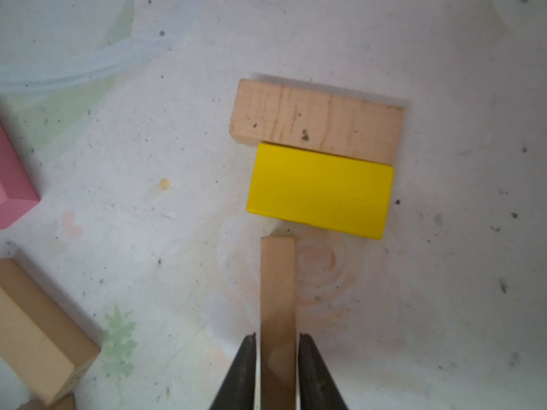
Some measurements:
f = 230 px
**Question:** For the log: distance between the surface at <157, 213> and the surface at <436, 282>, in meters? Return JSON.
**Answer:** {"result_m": 0.144}

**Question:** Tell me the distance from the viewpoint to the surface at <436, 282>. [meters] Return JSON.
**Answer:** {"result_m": 0.105}

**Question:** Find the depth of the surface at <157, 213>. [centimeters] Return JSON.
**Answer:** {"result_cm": 12.5}

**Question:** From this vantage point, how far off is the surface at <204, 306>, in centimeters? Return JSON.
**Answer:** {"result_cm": 11.8}

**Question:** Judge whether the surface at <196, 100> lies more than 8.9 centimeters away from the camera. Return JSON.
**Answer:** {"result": true}

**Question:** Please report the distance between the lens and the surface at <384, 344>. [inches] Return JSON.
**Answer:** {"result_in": 4.2}

